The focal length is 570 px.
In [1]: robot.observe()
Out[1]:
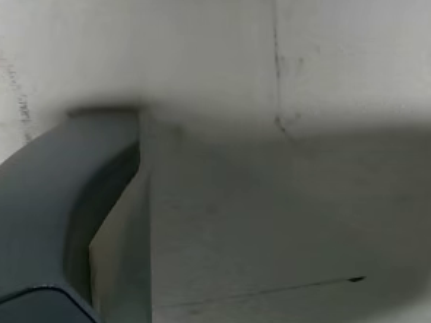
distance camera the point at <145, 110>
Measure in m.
0.123 meters.
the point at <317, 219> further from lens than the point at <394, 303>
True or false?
False.
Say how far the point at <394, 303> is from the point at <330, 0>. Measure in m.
0.101 meters.
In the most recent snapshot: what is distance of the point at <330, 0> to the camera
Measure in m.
0.117 meters.
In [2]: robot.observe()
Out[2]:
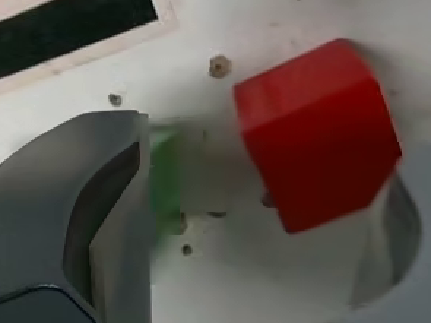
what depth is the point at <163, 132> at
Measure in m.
0.205 meters.
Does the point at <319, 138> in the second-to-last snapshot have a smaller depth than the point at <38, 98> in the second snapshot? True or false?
True.
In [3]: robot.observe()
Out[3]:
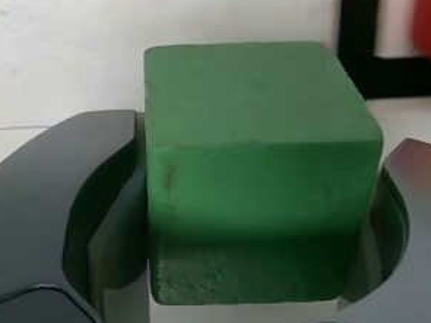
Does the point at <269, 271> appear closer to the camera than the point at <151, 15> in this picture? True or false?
True.
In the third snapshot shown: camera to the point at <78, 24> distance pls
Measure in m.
0.223 meters.
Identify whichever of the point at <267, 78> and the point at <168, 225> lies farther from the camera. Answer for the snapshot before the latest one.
The point at <168, 225>.
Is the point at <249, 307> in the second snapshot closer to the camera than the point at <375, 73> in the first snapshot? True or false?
False.
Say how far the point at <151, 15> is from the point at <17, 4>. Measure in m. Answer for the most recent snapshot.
0.053 meters.
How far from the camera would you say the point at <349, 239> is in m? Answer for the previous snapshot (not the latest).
0.229 meters.
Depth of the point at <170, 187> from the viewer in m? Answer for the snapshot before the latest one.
0.215 meters.
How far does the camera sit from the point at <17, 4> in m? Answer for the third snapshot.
0.218 meters.
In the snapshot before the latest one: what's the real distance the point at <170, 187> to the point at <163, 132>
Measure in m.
0.023 meters.
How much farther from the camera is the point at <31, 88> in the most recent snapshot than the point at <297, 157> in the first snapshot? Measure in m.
0.094 meters.
